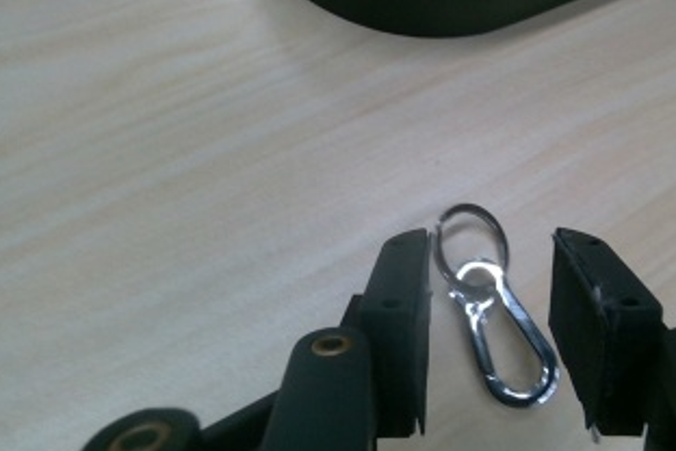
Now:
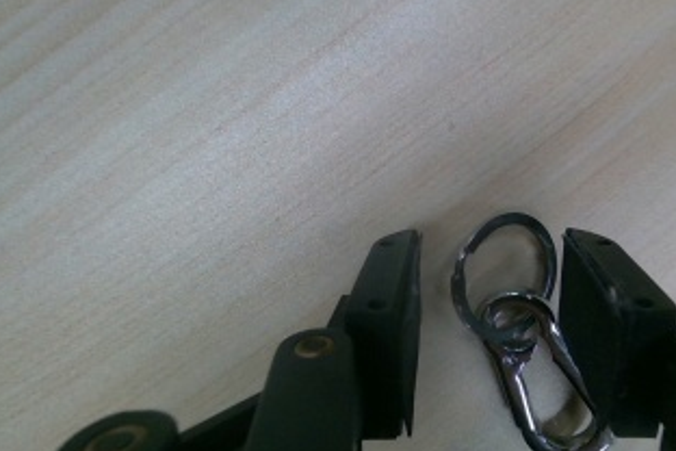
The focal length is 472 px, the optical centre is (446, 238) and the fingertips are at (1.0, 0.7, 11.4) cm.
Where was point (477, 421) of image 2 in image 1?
[446, 374]
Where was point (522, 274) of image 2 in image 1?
[478, 245]
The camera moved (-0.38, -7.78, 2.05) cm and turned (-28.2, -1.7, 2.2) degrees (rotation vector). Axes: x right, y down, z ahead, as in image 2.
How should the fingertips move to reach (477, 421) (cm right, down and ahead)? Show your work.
In image 1: (446, 374)
Lens distortion: small
Corrected for the turn = (446, 374) rotated by (28.2, 1.7, -2.2) degrees = (461, 136)
Disparity in y = 136 - 421 = -285 px
Pixels from centre = 136 - 238 = -102 px
Depth = (focal length × move down - pixels from centre × move ahead) / disparity = (472 × (-7.78) - (-102) × 2.05) / (-285) = (-3672.16 - (-209.1)) / (-285) = -3463.06 / (-285) = 12.2 cm
Right of the camera = (x - centre x) × depth / focal length = (477 - 446) × 12.2 / 472 = 0.8 cm
Down from the camera = (y - centre y) × depth / focal length = (421 - 238) × 12.2 / 472 = 4.7 cm
From the fingertips = (right, down, depth) - fingertips = (0.8, 4.7, 12.2) - (1.0, 0.7, 11.4) = (-0.2, 4.0, 0.8) cm
Would closing now pinch that exact spot? no
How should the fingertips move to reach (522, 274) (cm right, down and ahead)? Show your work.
In image 1: (478, 245)
Lens distortion: small
Corrected for the turn = (478, 245) rotated by (28.2, 1.7, -2.2) degrees = (493, -8)
Disparity in y = -8 - 274 = -282 px
Pixels from centre = -8 - 238 = -246 px
Depth = (focal length × move down - pixels from centre × move ahead) / disparity = (472 × (-7.78) - (-246) × 2.05) / (-282) = (-3672.16 - (-504.3)) / (-282) = -3167.86 / (-282) = 11.2 cm
Right of the camera = (x - centre x) × depth / focal length = (522 - 446) × 11.2 / 472 = 1.8 cm
Down from the camera = (y - centre y) × depth / focal length = (274 - 238) × 11.2 / 472 = 0.9 cm
From the fingertips = (right, down, depth) - fingertips = (1.8, 0.9, 11.2) - (1.0, 0.7, 11.4) = (0.8, 0.2, -0.2) cm
Would closing now pinch that exact spot? yes
